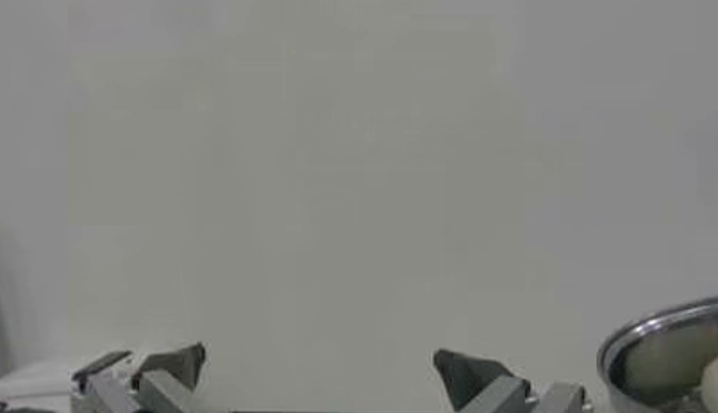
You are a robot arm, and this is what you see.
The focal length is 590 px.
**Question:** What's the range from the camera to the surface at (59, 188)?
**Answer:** I'd say 75.9 centimetres.

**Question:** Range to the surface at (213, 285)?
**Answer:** 74.8 centimetres from the camera.

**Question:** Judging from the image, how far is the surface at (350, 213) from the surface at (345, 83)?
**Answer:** Just about 16.1 centimetres.

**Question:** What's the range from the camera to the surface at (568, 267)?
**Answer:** 71.8 centimetres or so.

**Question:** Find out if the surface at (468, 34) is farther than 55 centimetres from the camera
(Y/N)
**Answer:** Y.

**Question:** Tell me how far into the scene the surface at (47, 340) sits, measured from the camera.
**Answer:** The camera is 76.3 centimetres from the surface at (47, 340).

